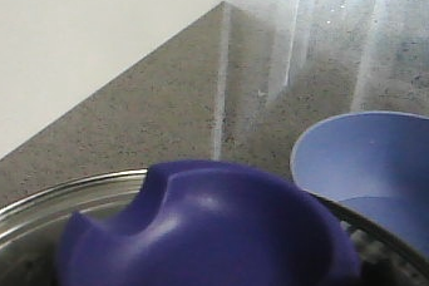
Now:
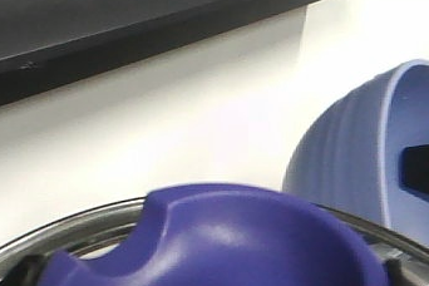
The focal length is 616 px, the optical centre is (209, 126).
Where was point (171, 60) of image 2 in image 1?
out of view
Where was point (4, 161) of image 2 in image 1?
out of view
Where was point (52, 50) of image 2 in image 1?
out of view
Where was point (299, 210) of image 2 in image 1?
moved
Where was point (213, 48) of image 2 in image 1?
out of view
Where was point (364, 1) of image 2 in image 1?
out of view
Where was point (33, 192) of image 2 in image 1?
out of view
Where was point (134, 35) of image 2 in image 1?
out of view
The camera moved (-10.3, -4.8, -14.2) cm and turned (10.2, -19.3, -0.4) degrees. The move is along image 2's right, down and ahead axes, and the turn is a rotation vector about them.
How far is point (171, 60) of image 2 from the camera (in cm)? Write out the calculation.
In image 1: out of view, so can't triangulate
Estimated depth ≈ 42.3 cm
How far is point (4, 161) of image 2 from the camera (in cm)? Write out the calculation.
In image 1: out of view, so can't triangulate
Estimated depth ≈ 34.4 cm
